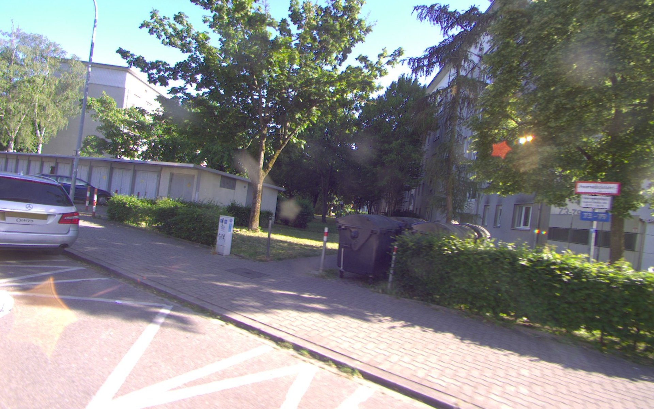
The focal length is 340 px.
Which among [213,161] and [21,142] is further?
[21,142]

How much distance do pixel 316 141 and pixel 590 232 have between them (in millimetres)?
20892

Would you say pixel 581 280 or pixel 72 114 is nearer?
pixel 581 280

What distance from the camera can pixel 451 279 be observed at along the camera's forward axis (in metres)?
5.98

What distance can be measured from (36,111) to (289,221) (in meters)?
37.1

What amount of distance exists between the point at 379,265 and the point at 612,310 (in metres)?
3.84

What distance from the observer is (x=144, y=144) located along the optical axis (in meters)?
33.6

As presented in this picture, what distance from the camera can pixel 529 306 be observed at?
5.25 m

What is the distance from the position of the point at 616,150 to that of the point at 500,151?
10.7ft

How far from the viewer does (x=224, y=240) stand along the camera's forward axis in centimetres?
842

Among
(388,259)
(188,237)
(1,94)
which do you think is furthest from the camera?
(1,94)

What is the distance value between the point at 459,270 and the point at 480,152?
691 cm

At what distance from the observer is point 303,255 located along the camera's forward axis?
1000 cm

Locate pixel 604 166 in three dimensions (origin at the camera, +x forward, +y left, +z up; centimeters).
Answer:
(831, -683, 113)

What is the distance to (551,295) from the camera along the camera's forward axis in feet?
16.8

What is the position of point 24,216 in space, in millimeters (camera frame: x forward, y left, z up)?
(5550, 5024, -54)

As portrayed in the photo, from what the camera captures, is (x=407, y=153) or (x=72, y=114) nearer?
(x=407, y=153)

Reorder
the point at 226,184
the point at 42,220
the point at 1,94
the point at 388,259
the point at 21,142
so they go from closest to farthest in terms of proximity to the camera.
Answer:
the point at 42,220
the point at 388,259
the point at 226,184
the point at 1,94
the point at 21,142

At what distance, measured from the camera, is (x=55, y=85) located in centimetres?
3869

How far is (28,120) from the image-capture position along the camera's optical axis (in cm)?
4089

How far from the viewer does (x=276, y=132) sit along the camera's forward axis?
14.6 metres

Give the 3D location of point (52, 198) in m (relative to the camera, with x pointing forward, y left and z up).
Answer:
(6.24, 5.12, 0.27)

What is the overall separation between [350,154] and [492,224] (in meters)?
14.9
